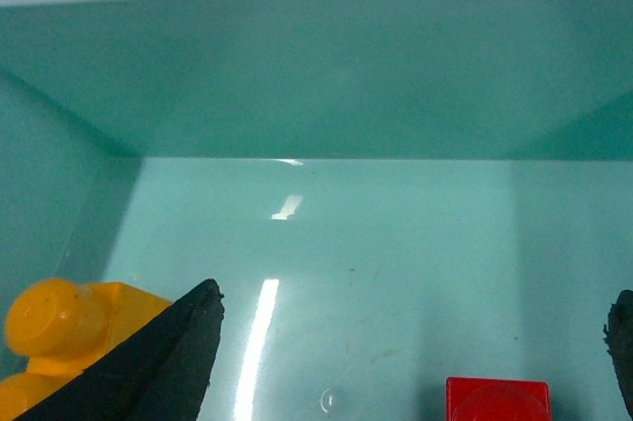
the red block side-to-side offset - Right: 0.025 m
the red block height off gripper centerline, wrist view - Down: 0.042 m
